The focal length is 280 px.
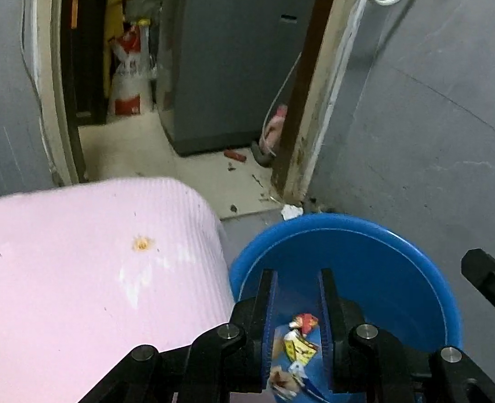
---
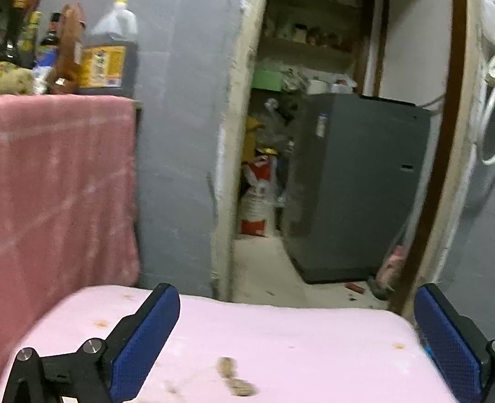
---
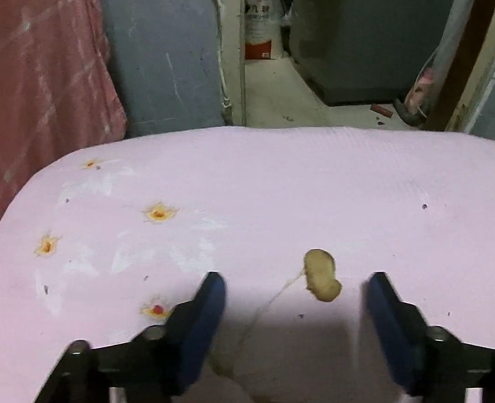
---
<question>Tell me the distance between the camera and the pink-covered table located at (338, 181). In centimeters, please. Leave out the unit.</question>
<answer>15.3</answer>
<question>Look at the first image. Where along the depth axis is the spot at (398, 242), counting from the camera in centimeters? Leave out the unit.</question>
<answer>32.3</answer>
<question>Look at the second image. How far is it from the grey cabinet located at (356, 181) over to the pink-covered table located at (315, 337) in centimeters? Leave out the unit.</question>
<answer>89.9</answer>
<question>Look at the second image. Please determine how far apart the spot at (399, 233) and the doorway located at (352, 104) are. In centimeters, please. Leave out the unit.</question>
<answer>62.4</answer>
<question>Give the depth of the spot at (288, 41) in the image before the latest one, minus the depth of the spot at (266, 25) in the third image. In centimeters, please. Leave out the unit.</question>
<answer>50.2</answer>
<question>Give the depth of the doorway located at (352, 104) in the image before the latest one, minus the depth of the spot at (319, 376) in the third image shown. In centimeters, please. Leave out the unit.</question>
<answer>88.0</answer>
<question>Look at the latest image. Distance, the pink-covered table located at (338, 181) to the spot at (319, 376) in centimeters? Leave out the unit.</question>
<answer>10.4</answer>
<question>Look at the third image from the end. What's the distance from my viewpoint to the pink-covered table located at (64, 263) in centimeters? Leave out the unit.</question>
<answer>15.5</answer>
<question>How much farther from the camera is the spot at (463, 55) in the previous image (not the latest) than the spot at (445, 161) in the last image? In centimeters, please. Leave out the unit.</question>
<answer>46.3</answer>
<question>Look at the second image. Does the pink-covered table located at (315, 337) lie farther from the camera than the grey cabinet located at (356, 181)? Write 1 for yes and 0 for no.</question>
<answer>0</answer>
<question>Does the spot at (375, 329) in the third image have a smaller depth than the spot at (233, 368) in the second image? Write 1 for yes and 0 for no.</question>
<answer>1</answer>
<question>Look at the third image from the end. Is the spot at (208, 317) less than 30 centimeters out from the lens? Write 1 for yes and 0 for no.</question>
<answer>1</answer>
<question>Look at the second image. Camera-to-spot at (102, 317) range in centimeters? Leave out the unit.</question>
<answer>26.7</answer>
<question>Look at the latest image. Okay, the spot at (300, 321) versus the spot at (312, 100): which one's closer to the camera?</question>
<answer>spot at (300, 321)</answer>
